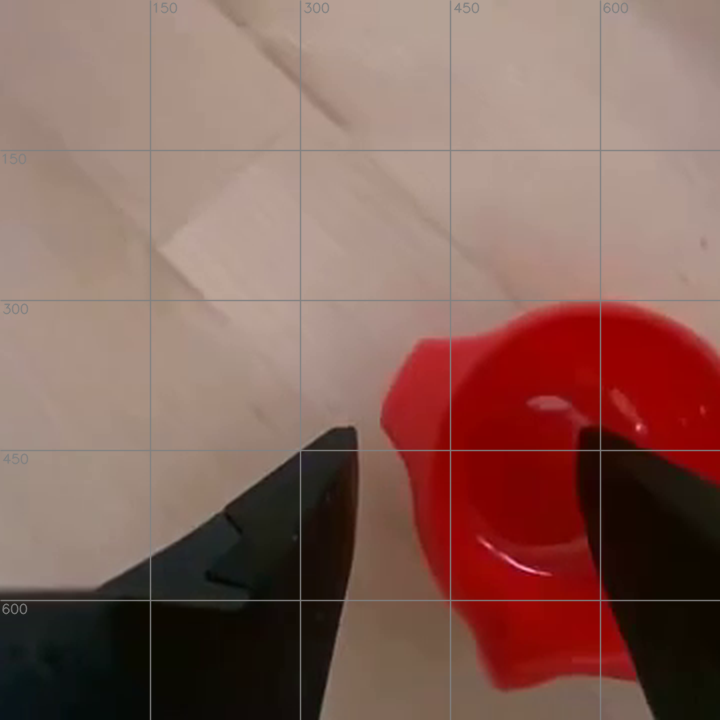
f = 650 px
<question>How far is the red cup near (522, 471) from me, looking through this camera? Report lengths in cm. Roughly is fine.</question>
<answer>13</answer>
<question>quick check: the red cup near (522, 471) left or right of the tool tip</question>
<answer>right</answer>
